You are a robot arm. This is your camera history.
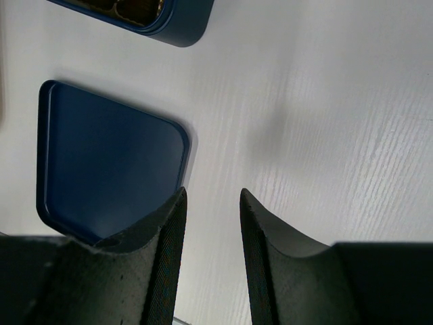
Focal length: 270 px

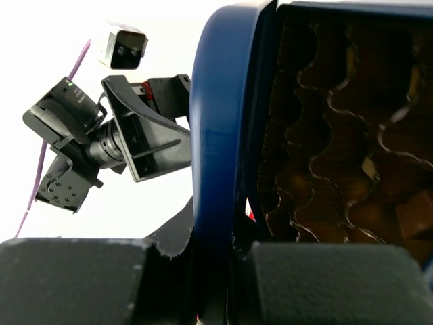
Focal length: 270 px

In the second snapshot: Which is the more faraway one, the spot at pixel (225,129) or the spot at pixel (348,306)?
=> spot at pixel (225,129)
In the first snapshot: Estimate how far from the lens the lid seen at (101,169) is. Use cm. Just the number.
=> 29.4
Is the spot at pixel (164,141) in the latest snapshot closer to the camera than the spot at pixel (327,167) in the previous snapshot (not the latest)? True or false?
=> false
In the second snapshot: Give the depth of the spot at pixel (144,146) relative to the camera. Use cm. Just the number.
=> 25.0
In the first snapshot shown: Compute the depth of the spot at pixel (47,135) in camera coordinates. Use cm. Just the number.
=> 31.1
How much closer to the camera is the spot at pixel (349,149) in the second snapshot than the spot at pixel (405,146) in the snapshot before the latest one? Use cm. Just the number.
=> 2.5
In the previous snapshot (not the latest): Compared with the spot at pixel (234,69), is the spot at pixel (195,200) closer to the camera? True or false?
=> false
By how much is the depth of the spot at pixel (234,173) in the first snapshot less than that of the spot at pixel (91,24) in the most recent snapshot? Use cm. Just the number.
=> 41.1
